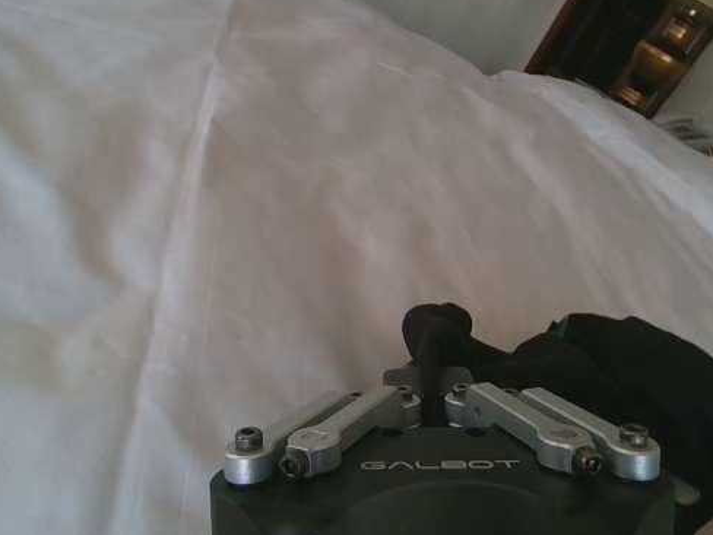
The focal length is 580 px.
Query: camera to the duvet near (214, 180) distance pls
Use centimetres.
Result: 34.0
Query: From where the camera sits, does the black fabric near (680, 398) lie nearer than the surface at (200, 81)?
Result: Yes
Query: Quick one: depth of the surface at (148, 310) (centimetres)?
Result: 24.0
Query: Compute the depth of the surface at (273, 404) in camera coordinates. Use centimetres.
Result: 22.8
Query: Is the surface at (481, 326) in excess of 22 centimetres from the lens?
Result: Yes
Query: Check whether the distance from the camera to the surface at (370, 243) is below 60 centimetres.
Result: Yes
